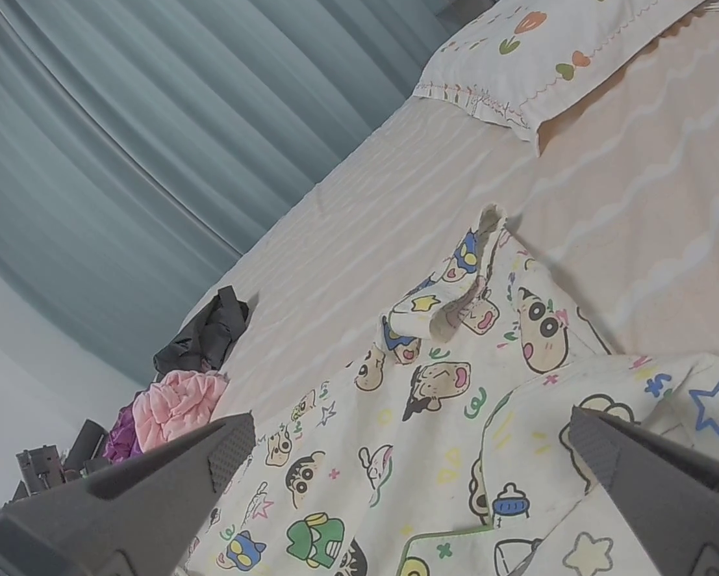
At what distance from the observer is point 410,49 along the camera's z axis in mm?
1220

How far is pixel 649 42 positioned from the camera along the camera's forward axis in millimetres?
249

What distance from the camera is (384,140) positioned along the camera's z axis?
2.950ft

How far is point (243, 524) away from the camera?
0.965 feet

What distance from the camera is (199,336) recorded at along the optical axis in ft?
2.26

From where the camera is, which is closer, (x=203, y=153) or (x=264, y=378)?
(x=264, y=378)

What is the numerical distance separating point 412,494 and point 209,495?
158mm

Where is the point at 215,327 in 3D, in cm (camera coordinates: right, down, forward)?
(-31.5, 9.0, 71.6)

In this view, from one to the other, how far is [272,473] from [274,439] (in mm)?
38

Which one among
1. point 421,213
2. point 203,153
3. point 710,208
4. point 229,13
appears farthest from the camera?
point 203,153

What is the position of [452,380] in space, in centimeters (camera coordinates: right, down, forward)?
(6.6, 6.8, 23.6)

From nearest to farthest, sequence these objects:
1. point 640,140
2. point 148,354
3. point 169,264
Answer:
point 640,140
point 169,264
point 148,354

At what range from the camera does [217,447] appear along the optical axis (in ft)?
0.26

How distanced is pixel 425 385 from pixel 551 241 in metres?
0.15

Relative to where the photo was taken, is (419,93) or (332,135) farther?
(332,135)

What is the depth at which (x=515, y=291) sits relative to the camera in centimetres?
20.1

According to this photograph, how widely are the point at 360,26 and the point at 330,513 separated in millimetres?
1564

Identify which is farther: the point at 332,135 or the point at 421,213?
the point at 332,135

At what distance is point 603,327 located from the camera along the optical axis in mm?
168

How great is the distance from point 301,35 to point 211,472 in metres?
1.57

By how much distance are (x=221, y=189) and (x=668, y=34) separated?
5.627 ft

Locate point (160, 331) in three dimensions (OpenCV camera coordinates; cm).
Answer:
(-130.6, 30.0, 207.5)

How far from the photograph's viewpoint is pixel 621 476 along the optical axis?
0.06 metres
